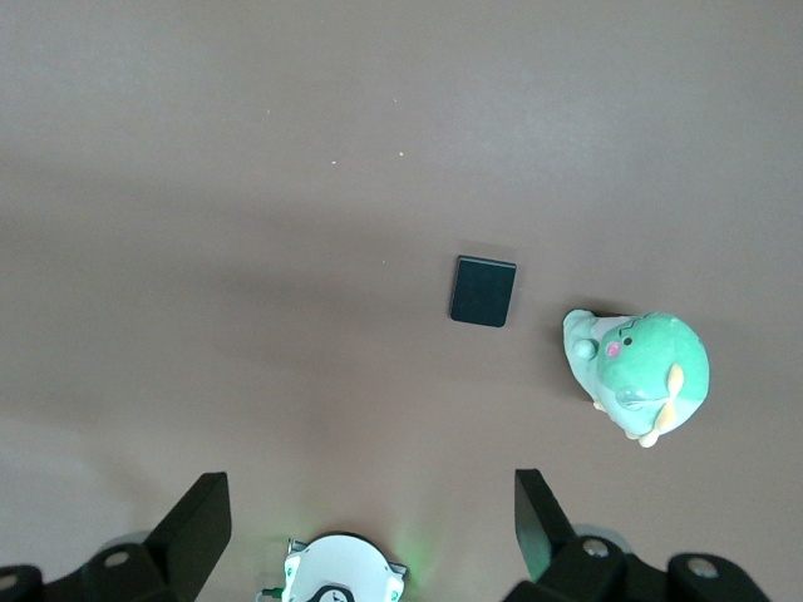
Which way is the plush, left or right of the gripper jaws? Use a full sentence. With the gripper as reference, the plush sits to the right.
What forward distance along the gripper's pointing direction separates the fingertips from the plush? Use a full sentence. The remaining forward travel before the fingers are even with the plush is 28.8 cm.
